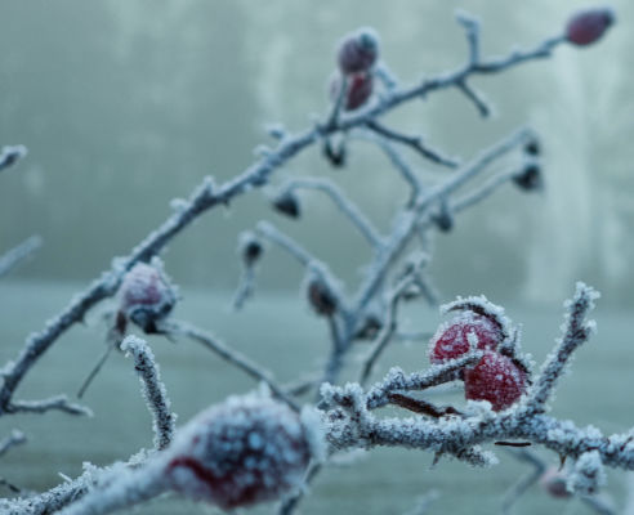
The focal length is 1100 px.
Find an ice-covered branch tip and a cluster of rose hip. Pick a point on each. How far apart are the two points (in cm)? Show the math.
Ice-covered branch tip: at (565, 345), depth ≈ 16.5 cm
Cluster of rose hip: at (494, 345), depth ≈ 19.0 cm
Gap across the image ≈ 0.7 cm
Depth gap = 19.0 - 16.5 = 2.5 cm
Distance = √(gap across the image² + depth gap²) = √(0.7² + 2.5²) = 2.6 cm
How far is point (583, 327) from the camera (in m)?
0.164
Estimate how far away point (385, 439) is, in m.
0.163
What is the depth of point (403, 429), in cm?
16.3
